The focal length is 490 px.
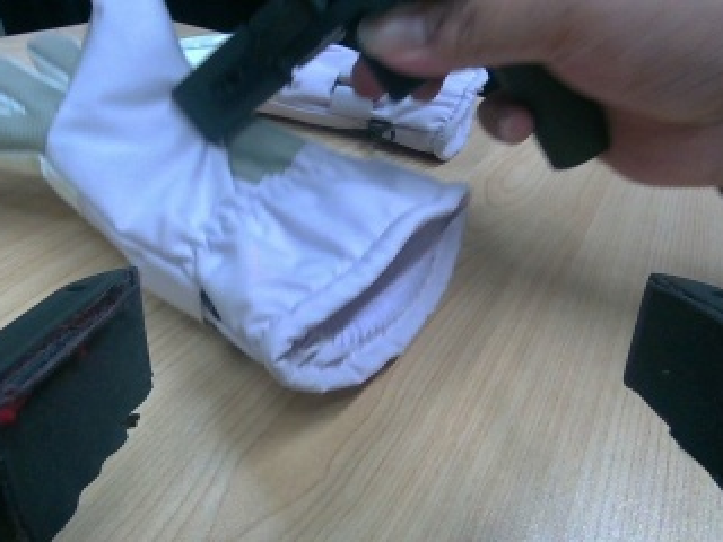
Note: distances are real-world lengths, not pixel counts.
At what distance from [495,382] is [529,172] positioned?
17.1 centimetres

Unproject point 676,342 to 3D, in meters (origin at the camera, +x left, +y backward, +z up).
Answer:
(-0.051, -0.081, -0.011)

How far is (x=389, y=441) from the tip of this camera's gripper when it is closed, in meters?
0.053

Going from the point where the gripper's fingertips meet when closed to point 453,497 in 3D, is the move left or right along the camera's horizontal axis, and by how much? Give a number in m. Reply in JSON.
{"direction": "right", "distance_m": 0.020}

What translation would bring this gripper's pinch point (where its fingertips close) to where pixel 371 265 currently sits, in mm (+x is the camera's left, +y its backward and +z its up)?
(2, -32, 9)

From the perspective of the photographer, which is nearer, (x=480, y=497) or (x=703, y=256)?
(x=480, y=497)

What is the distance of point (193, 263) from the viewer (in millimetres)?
151

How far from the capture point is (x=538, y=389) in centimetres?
16.6

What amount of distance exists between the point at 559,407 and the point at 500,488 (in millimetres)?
39

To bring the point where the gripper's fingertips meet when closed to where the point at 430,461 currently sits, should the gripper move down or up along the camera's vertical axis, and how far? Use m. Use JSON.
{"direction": "down", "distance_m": 0.047}

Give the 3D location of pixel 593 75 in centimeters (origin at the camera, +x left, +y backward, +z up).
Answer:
(-6.6, -14.2, 5.6)

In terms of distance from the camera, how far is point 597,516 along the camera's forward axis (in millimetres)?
132

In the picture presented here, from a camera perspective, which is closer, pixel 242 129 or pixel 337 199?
pixel 337 199

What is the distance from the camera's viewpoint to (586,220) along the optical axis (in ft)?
0.844

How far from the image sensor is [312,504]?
12.7 centimetres

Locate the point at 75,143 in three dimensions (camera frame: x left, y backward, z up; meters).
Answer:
(0.101, -0.169, 0.045)

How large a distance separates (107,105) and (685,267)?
0.254m

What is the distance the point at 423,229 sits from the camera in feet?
0.558

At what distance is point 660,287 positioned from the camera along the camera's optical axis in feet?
0.276

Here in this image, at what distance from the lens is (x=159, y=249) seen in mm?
156

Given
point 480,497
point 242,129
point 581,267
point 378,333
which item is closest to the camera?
point 480,497

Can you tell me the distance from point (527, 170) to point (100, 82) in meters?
0.231

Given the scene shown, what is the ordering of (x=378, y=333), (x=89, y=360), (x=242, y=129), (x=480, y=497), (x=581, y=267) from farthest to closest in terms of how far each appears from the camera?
(x=581, y=267)
(x=242, y=129)
(x=378, y=333)
(x=480, y=497)
(x=89, y=360)

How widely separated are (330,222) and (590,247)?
0.480ft

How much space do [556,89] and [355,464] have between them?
0.132 m

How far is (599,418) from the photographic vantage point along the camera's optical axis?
158 mm

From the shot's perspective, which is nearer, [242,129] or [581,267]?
[242,129]
